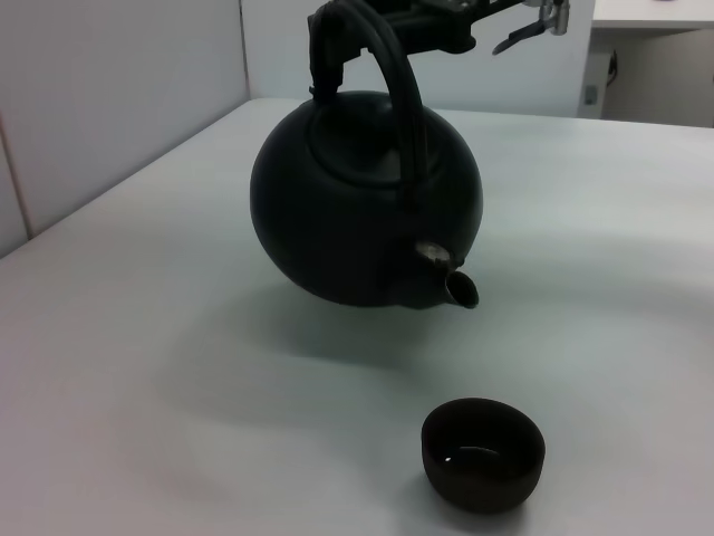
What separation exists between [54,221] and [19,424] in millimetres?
247

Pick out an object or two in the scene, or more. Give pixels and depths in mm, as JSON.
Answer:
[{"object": "teapot", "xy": [363, 201], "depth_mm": 327}, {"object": "teacup", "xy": [482, 452], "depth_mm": 317}]

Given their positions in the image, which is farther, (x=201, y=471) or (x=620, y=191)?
(x=620, y=191)

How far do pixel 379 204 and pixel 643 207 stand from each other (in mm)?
317

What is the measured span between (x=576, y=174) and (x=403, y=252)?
13.85 inches

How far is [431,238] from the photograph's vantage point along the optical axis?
328 millimetres

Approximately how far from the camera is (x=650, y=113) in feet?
5.514

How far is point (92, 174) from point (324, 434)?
366mm

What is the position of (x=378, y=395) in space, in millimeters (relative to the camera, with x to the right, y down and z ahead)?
(15, 66, 359)

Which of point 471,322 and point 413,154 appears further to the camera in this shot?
point 471,322

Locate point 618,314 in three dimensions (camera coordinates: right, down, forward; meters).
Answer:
(0.165, 0.027, 0.420)

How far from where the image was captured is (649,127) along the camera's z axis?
0.719 metres

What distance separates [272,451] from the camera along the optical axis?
32.6cm

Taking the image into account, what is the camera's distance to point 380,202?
1.069 feet

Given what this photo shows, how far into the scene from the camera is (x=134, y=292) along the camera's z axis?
456mm

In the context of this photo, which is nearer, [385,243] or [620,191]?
[385,243]

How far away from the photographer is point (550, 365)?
0.378 metres

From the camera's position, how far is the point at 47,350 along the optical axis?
0.401m
